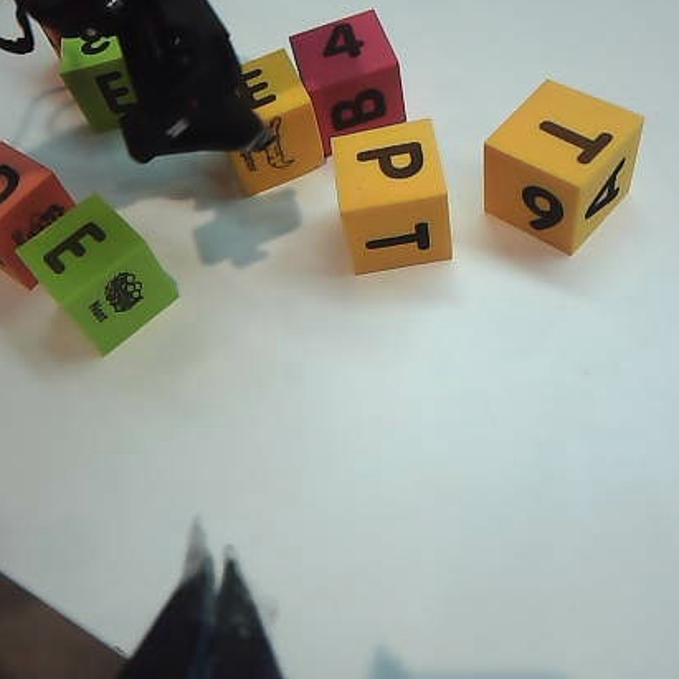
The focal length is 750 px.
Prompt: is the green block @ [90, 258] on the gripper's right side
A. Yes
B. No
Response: B

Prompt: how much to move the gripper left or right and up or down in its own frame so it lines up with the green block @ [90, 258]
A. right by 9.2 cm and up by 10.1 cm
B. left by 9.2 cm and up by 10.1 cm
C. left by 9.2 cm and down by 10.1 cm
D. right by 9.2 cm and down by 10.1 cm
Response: C

